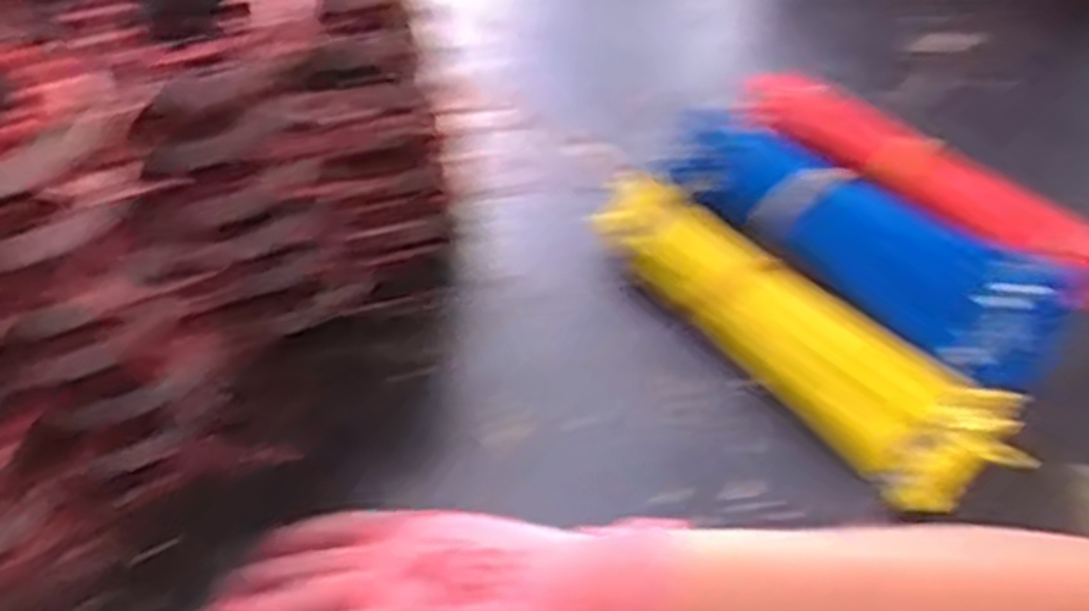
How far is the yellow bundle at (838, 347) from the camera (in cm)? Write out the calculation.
Edge pixels: (602, 205), (1035, 467)
Physical span ≈ 27.3 cm
Apparent span = sqrt((1035 - 602)^2 + (467 - 205)^2) = 506 px
Focal length ≈ 1160 px
Depth = focal length * physical span / apparent span = 1160 * 27.3 / 506 = 62.6 cm
